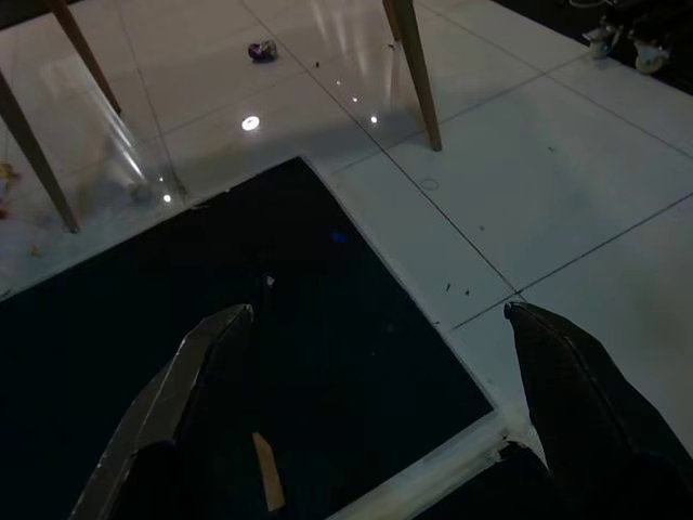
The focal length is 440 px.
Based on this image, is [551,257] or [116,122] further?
[116,122]

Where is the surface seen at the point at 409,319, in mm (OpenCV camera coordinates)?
(127, 126, 867)

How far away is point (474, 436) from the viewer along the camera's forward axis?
72.2 centimetres

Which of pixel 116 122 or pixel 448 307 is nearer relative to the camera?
pixel 448 307

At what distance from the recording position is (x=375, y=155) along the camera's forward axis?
1.167 metres

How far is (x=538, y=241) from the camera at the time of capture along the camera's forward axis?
3.015 ft

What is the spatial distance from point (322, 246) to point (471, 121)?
21.23 inches

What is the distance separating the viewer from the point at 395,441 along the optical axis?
738 millimetres

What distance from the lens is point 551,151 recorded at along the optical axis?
1.057 m

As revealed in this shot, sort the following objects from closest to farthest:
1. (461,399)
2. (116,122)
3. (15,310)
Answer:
(461,399)
(15,310)
(116,122)

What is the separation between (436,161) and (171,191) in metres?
0.723

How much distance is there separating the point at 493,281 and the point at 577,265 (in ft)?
0.548

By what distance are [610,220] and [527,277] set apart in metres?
0.224

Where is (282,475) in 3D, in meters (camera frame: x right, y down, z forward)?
(-0.105, 0.368, 0.737)

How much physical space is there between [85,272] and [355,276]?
68.5 cm

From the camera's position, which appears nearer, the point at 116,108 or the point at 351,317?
the point at 351,317

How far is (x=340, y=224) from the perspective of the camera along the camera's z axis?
104.0 cm

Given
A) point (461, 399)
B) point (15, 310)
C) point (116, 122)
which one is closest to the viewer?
point (461, 399)

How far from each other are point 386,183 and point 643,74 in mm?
745

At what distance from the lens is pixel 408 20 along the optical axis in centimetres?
93.0

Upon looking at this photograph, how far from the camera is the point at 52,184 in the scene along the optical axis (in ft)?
3.617

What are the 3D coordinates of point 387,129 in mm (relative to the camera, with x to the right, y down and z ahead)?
(117, -345, 1221)

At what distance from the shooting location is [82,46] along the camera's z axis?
4.344 feet
